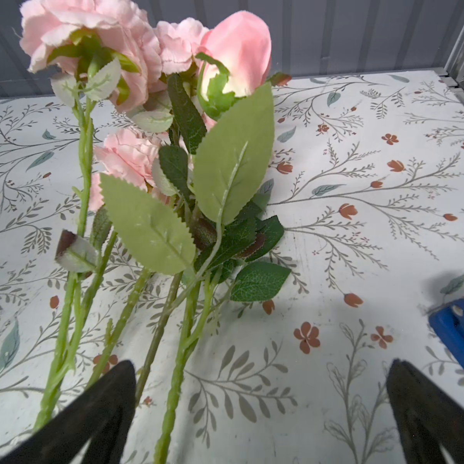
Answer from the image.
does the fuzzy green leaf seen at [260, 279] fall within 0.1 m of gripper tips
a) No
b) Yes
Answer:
b
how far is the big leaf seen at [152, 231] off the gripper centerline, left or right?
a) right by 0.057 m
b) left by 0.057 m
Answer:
b
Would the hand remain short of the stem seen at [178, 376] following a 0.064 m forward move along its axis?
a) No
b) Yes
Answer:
a
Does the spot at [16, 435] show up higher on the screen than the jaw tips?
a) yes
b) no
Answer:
b
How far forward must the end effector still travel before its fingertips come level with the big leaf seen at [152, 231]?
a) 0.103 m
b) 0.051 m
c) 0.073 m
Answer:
b
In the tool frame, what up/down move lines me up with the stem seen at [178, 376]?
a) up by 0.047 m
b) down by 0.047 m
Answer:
b
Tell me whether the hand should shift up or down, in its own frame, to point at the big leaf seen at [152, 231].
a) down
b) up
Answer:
b
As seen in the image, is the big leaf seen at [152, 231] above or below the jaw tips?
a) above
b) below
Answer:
a
